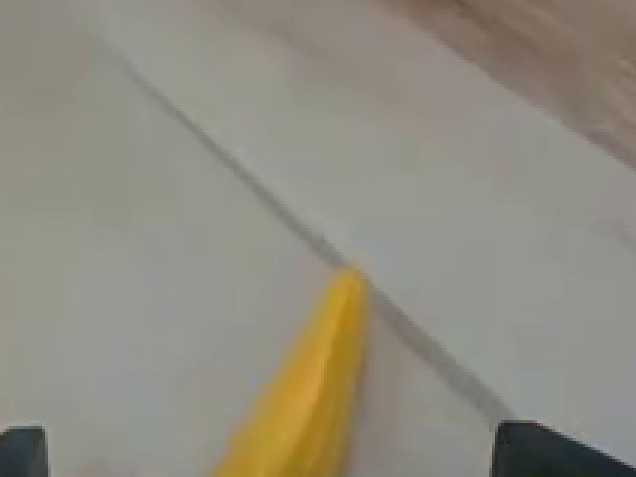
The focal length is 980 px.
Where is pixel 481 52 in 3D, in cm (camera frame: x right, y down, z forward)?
(2.7, -3.1, 17.3)

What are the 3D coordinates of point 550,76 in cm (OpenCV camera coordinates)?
(3.7, -2.6, 16.8)

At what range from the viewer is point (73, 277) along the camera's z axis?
5.68 inches

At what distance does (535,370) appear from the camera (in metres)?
0.131

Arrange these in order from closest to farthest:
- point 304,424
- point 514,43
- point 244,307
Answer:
point 304,424, point 244,307, point 514,43

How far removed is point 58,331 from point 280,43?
7.0 centimetres

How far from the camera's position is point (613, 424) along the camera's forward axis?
0.413ft

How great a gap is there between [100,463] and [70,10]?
0.328ft

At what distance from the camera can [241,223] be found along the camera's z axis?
0.493 ft

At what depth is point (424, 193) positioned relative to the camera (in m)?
0.152

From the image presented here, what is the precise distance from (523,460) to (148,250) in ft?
0.227

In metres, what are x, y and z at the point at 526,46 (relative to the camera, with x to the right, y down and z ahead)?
(0.035, -0.032, 0.174)

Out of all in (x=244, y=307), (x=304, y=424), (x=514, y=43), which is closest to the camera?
(x=304, y=424)

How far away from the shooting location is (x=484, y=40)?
0.176 m

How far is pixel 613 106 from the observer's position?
16.3 cm

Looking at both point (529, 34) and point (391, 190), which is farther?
point (529, 34)

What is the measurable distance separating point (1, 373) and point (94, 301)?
0.68 inches

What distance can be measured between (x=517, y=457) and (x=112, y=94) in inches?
4.00

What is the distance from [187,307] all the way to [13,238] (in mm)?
32

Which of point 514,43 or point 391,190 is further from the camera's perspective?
point 514,43

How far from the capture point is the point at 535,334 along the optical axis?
13.5cm

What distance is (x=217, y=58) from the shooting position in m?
0.176
